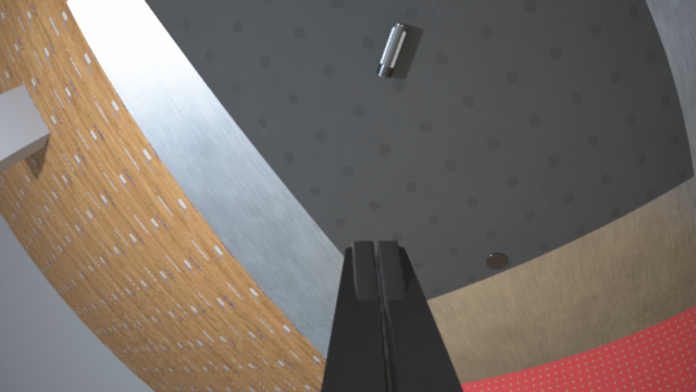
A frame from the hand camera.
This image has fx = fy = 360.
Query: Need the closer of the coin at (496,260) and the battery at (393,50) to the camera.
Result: The battery
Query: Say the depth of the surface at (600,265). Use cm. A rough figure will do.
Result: 36 cm
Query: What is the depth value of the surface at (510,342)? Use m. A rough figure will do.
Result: 0.46 m
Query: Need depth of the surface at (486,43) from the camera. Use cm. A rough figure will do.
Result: 28 cm
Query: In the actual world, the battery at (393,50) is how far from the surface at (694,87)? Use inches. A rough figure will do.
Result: 13 in
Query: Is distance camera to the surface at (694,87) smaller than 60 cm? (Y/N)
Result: Y
